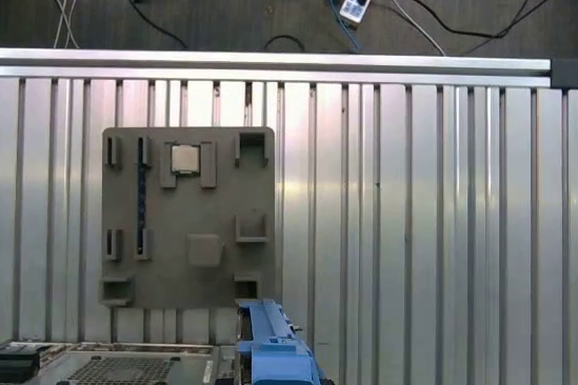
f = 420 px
Turn the photo upside down with a half-turn. Is the worktop at pixel column 416, row 245 then to the left or right of the small square chip at pixel column 186, row 158? Return JSON.
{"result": "left"}
Of the two sideways gaps around the small square chip at pixel column 186, row 158, is the gap to the left border the larger one? Return JSON.
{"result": "no"}
Suppose the image is mirrored across its vertical midline. Is the worktop at pixel column 416, row 245 then right or left of centre? Return JSON.
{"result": "left"}
